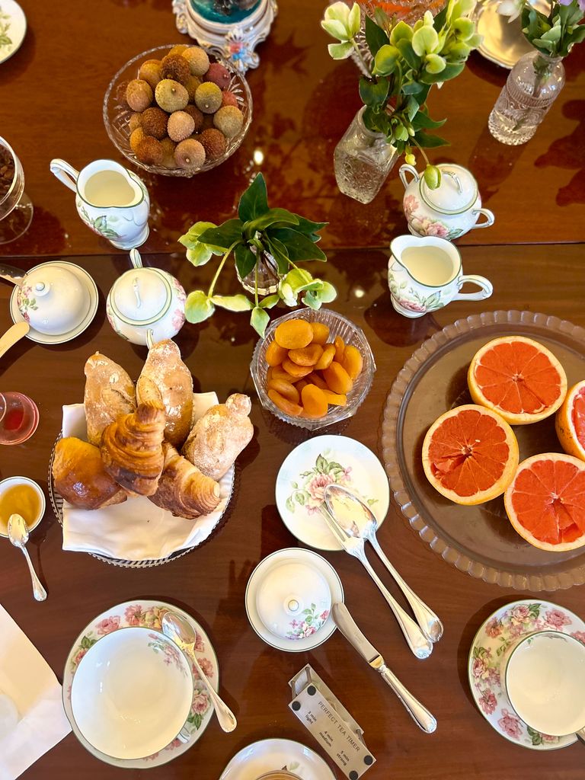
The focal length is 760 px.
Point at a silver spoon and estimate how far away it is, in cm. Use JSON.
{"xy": [368, 531], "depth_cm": 75.6}
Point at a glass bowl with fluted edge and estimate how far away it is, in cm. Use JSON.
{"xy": [125, 112], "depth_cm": 84.6}
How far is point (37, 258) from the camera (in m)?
0.84
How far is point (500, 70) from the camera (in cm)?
89.2
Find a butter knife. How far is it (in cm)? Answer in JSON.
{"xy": [382, 667], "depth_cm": 72.6}
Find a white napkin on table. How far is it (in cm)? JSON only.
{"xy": [137, 514], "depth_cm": 73.9}
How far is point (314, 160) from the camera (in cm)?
87.1
